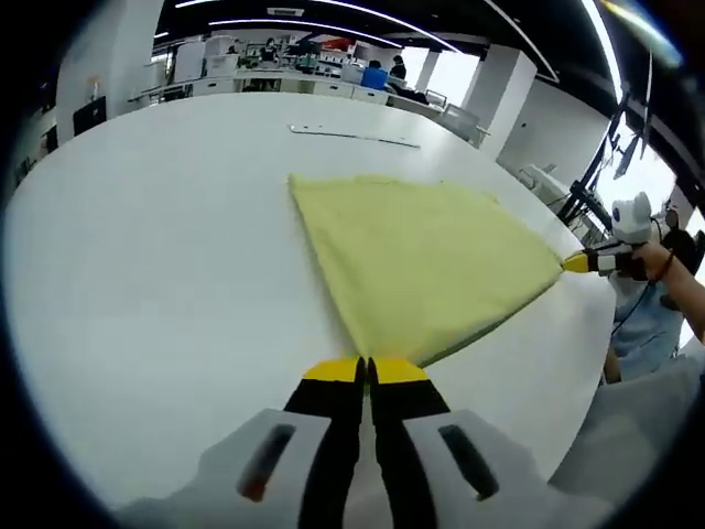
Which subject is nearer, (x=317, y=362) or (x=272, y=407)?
(x=272, y=407)

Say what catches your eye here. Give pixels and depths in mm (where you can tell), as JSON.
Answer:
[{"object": "thin grey strip", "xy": [353, 135], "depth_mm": 419}, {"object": "white table", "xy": [154, 265]}, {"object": "pale yellow garment", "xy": [423, 259], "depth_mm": 192}]

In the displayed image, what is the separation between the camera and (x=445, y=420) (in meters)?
0.06

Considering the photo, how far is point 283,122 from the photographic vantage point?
0.40 metres

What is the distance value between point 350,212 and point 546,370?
0.814 ft

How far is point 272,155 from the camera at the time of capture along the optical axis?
0.28 m

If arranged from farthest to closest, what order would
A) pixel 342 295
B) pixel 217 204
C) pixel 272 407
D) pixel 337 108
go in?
pixel 337 108 > pixel 217 204 > pixel 342 295 > pixel 272 407

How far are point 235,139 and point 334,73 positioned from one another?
5.51 metres

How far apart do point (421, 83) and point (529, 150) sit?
346.8 cm

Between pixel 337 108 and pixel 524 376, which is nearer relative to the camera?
pixel 524 376

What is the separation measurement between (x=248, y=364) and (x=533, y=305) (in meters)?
0.27

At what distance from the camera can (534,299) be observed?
0.21m

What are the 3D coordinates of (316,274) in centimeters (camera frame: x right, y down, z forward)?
(-3.3, 1.2, 16.6)

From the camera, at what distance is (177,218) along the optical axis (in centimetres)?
16.1

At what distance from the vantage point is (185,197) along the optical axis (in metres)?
0.18

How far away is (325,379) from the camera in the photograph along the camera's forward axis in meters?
0.09

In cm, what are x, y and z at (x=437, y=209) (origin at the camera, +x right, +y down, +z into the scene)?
(9.1, -5.9, 27.1)

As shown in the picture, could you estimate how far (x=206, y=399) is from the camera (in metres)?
0.09
